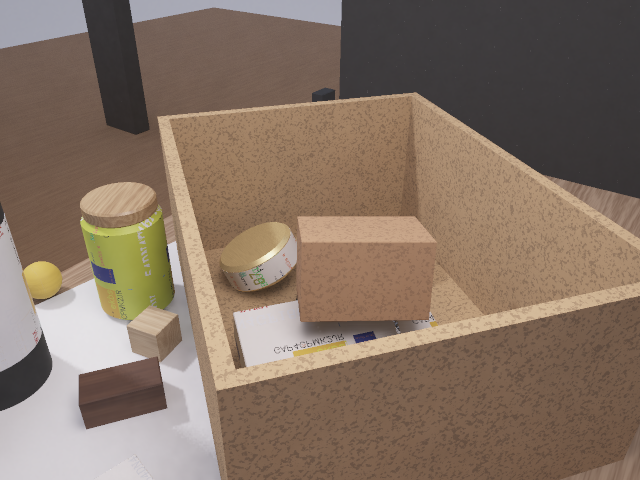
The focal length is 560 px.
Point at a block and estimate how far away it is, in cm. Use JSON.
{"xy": [154, 333], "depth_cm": 50.4}
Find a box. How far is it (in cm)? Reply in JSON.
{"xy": [364, 268], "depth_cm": 44.3}
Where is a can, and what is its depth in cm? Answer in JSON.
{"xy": [259, 257], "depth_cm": 57.1}
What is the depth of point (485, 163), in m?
0.533
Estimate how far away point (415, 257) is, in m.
0.444
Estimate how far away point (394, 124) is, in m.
0.669
